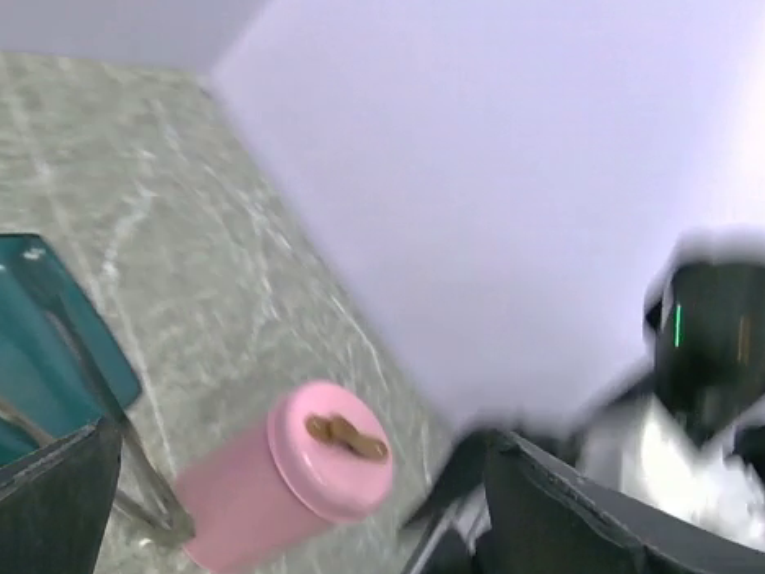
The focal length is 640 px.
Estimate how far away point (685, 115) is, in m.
0.720
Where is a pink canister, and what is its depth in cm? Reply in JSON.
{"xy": [311, 470], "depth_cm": 43.8}
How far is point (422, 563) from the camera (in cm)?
72.5
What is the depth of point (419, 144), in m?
0.869
